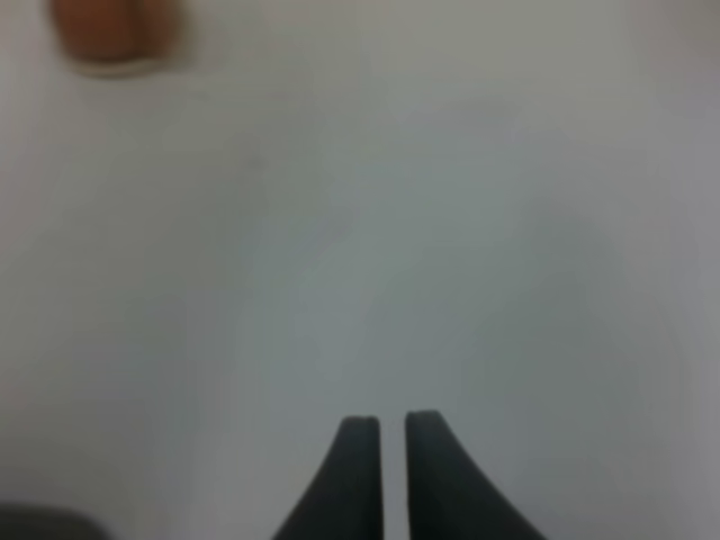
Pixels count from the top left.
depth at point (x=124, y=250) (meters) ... 0.446
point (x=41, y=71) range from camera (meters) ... 0.553
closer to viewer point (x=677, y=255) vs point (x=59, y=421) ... point (x=59, y=421)
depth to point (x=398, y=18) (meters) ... 0.590
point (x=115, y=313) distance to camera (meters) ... 0.418
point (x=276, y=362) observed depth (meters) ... 0.399
